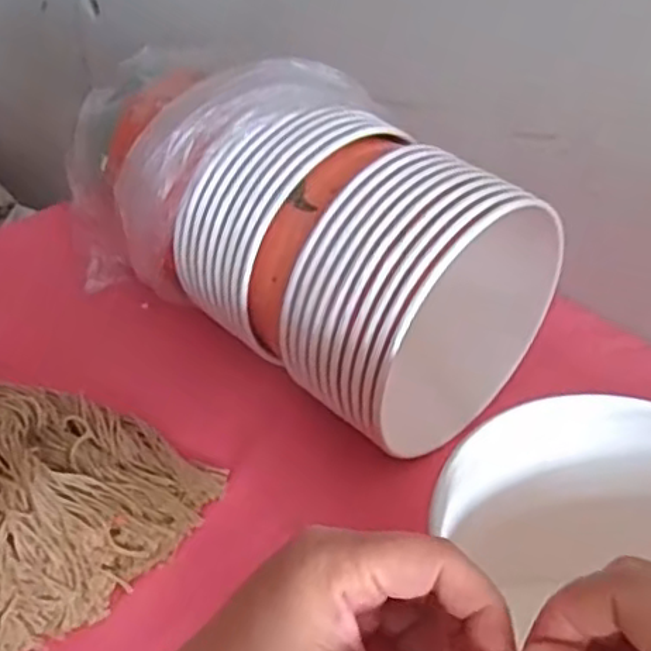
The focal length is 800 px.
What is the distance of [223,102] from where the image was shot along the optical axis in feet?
1.610

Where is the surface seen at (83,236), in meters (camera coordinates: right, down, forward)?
(-0.183, -0.067, 0.608)

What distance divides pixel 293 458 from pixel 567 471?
171 mm

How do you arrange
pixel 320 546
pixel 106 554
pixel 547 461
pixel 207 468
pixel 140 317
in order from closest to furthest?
1. pixel 320 546
2. pixel 547 461
3. pixel 106 554
4. pixel 207 468
5. pixel 140 317

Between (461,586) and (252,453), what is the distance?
0.264 metres

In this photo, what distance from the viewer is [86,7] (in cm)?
95.1

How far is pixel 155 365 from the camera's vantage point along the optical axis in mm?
564

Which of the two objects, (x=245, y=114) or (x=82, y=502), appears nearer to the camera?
(x=82, y=502)

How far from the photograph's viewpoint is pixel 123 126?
1.782ft

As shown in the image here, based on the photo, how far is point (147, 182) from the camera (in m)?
0.498

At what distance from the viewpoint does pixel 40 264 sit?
629 mm

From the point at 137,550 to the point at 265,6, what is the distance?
1.666 feet

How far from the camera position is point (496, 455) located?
1.143 feet

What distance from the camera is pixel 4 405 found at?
0.471 meters

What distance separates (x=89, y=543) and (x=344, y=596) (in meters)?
0.228

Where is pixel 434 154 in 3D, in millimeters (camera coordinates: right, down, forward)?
(61, -95, 451)

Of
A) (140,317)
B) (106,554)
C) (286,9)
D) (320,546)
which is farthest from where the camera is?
(286,9)

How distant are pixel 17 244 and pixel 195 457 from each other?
26.4cm

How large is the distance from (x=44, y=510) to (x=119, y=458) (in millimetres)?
62

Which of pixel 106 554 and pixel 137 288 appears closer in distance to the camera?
pixel 106 554

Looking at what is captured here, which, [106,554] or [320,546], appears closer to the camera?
[320,546]

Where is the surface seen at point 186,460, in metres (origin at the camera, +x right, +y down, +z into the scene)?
(-0.083, 0.080, 0.472)

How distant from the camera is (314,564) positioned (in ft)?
0.773
